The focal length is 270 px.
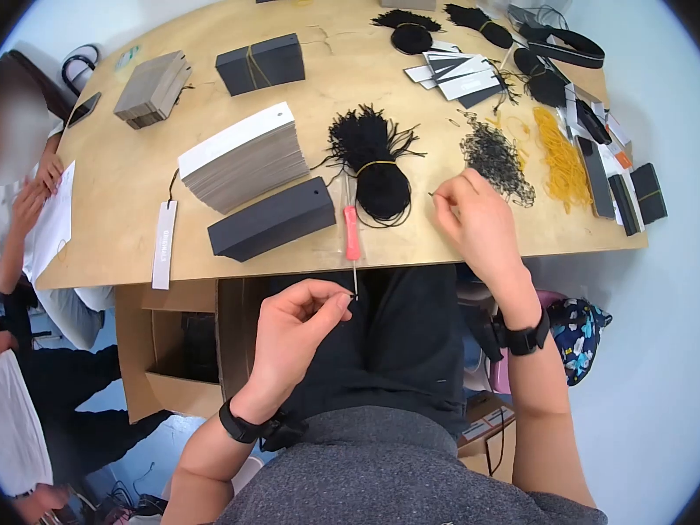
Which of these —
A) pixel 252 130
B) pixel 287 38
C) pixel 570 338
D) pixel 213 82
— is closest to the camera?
pixel 252 130

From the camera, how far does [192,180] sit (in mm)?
227

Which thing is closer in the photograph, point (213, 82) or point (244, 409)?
point (244, 409)

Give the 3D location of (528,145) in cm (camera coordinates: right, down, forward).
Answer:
(29.2, -19.3, 34.0)

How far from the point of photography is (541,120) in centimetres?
34.1

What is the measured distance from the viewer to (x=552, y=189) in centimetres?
32.9

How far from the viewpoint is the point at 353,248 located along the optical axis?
31.1cm

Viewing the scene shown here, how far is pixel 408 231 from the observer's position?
1.040ft

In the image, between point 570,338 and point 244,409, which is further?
point 570,338

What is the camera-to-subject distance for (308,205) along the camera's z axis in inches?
9.69

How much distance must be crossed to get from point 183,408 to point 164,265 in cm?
66.9

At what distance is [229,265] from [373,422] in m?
0.293

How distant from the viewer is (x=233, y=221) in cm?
24.2

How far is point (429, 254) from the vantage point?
0.316 m

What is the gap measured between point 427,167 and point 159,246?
15.04 inches

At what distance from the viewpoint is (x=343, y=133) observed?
13.14 inches

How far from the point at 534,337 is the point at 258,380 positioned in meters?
0.288

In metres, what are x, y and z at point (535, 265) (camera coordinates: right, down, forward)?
(0.719, 0.008, 0.866)

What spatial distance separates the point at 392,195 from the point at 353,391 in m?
0.305

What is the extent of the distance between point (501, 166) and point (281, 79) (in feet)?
1.166

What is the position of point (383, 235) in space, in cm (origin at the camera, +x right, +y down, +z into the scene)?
(4.0, -3.2, 31.5)

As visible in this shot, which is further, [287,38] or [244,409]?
[287,38]

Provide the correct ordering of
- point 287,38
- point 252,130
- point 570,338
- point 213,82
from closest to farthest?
point 252,130 → point 287,38 → point 213,82 → point 570,338
